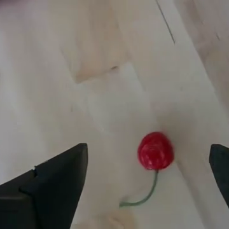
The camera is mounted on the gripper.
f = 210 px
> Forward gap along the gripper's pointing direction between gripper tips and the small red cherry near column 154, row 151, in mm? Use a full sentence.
Depth-wise, along the approach, the small red cherry near column 154, row 151 lies in front of the fingers by 19 millimetres.
